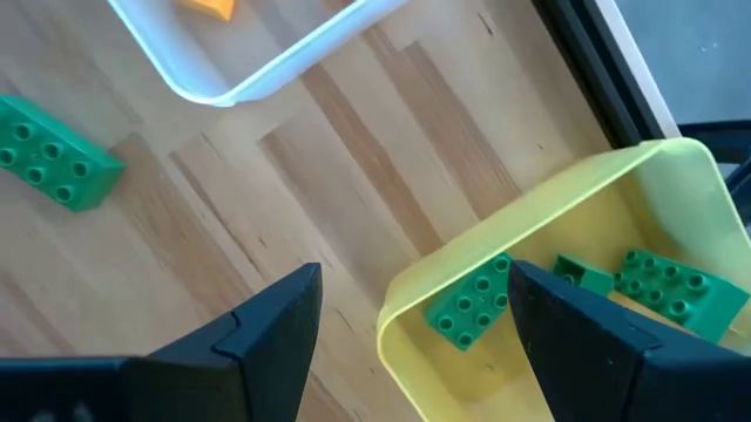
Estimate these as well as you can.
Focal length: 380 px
Would the green block at (53, 152) be cut away before the middle if you cropped the photo bit by bit from its right side?
no
If the green block at (53, 152) were pushed a little toward the left edge of the frame, would it get farther from the centre?
yes
